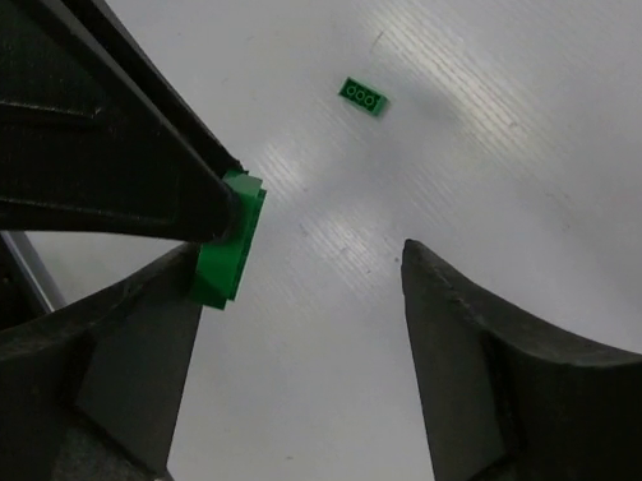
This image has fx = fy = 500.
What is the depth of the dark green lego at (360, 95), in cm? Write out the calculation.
Real size ≈ 3.3 cm
Edges: (344, 86), (383, 108)
Size in pixels = √((383 − 344)² + (108 − 86)²) = 45 px
Distance from the camera = focal length × real size ÷ size in pixels = 500 × 3.3 ÷ 45 = 36.7 cm
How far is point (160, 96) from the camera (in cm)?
12.4
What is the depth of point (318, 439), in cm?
37.7
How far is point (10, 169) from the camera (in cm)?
10.8
